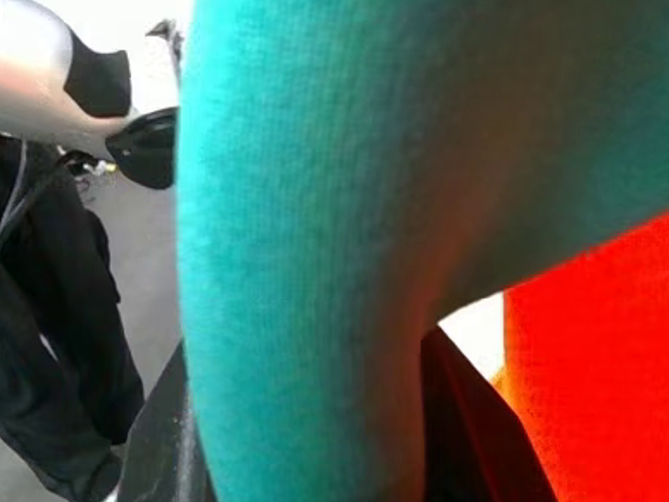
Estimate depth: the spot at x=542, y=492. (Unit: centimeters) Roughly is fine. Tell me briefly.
The spot at x=542, y=492 has a depth from the camera of 7 centimeters.
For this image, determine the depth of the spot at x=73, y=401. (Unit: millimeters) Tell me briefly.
The distance between the lens and the spot at x=73, y=401 is 937 millimeters.
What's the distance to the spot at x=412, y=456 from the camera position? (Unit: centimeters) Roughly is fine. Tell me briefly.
The spot at x=412, y=456 lies at roughly 6 centimeters from the camera.
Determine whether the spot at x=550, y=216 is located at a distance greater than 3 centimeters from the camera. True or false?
true
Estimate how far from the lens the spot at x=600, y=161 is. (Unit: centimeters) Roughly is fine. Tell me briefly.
The range from the camera to the spot at x=600, y=161 is 7 centimeters.
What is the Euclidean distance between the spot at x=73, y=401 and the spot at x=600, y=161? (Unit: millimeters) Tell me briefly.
Measured point to point, the spot at x=73, y=401 and the spot at x=600, y=161 are 982 millimeters apart.
